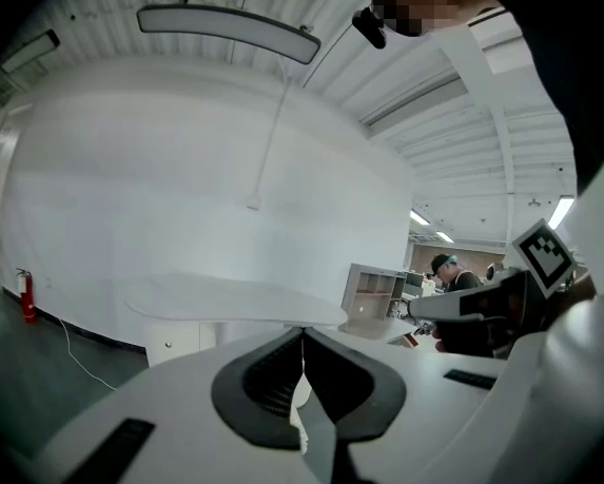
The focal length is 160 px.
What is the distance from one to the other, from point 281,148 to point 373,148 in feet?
3.282

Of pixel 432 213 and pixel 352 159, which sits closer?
pixel 352 159

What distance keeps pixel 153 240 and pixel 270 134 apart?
3.613 ft

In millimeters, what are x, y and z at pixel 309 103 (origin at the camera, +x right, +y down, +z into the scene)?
(65, -1215, 1154)

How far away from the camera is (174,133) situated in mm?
790

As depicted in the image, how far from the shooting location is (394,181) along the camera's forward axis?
1.601 meters

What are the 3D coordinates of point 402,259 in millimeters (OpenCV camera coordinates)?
(1199, 207, 1715)

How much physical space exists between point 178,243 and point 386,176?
195.9 centimetres

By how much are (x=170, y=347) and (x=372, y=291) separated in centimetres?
158.0

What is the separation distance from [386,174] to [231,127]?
1532 millimetres

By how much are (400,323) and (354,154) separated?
1.800 meters

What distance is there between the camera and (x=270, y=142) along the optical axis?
3.506 feet

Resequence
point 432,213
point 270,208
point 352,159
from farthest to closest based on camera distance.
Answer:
point 432,213 > point 352,159 > point 270,208

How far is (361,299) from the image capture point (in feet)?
4.638

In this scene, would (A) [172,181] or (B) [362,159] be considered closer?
(A) [172,181]

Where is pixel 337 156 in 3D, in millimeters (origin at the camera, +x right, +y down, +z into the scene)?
(315, -756, 1299)

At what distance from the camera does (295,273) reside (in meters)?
1.212

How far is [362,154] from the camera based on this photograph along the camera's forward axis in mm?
1403

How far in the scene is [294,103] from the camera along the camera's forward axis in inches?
43.47

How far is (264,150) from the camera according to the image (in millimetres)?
1056

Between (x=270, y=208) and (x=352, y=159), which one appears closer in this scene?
(x=270, y=208)

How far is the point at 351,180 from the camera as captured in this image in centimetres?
136.8

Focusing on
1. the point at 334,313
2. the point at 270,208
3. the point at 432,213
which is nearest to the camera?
the point at 334,313
